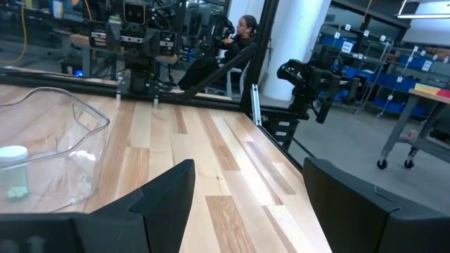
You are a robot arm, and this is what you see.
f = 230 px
Exercise: find the lateral displacement from the fingertips to the white cap near (13, 153). In m, please. Leave out the unit. Positive means right. -> -0.256
gripper pushed 0.2 m where it points... still short of the white cap near (13, 153)? -> no
